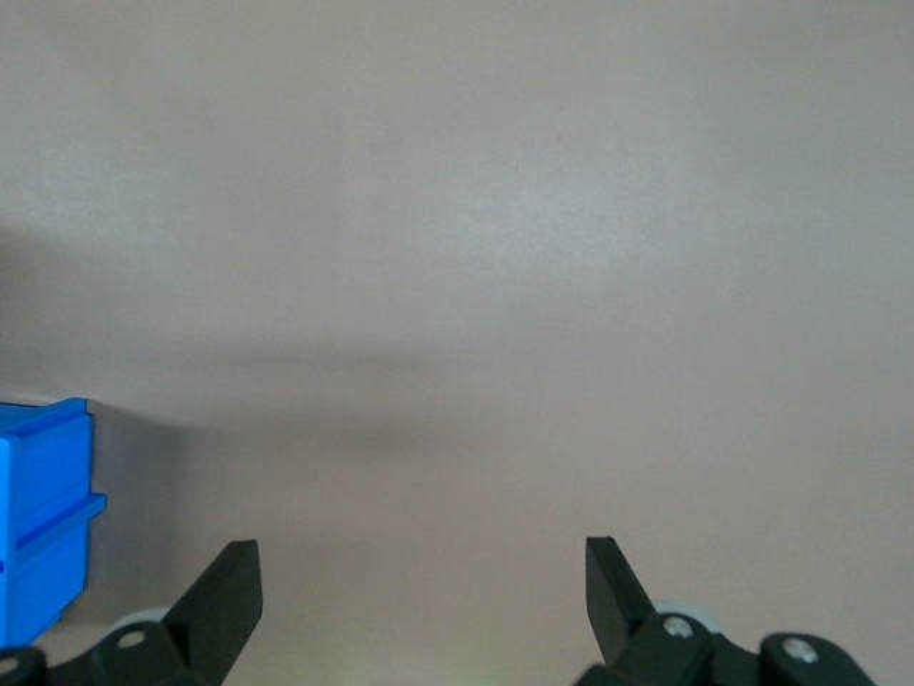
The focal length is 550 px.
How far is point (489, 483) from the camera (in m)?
0.67
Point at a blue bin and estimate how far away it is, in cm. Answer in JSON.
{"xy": [49, 503], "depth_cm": 58.0}
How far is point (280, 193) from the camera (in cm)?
61.7
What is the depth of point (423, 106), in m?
0.60
